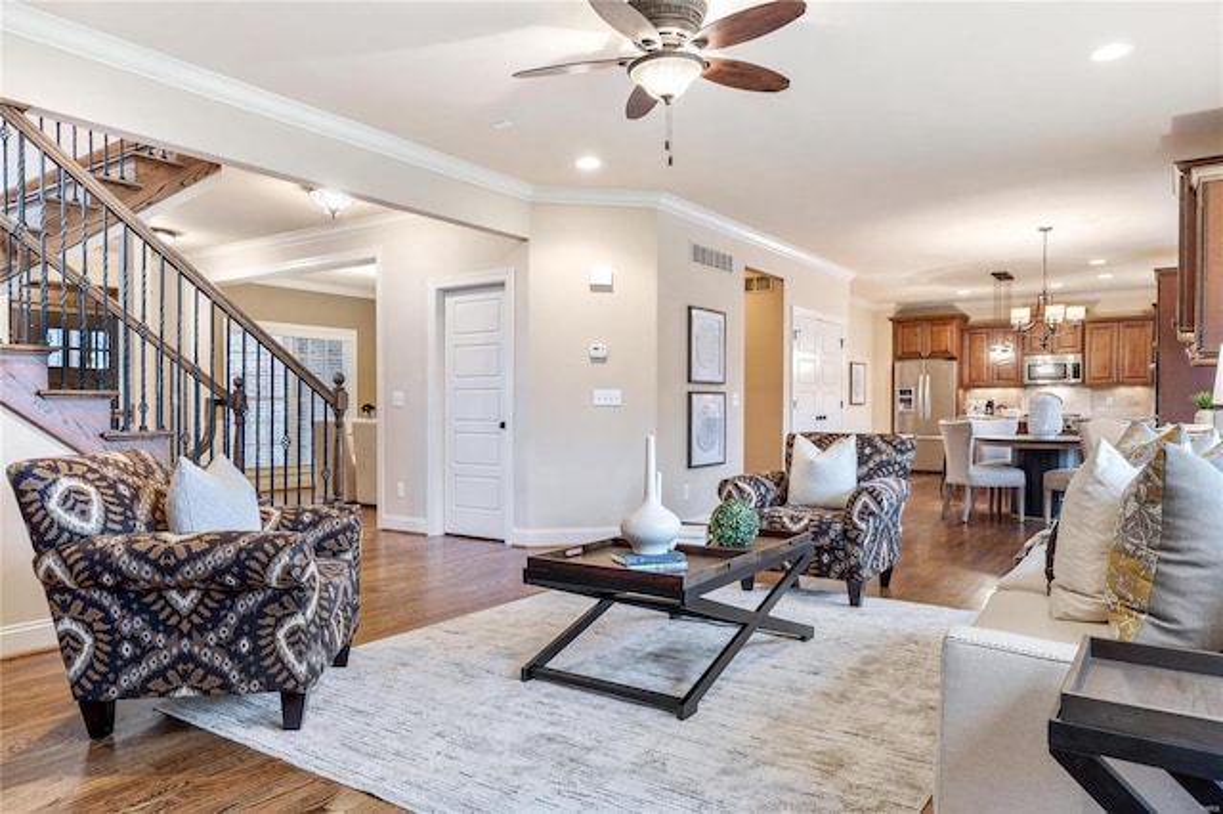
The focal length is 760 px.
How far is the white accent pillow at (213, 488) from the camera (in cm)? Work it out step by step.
Edge pixels: (164, 510), (261, 511)
Actual size ≈ 31.7 cm
Apparent size = √((261 - 164)² + (511 - 510)²) = 97 px
Depth = focal length · actual size / apparent size = 760 · 31.7 / 97 = 248.4 cm
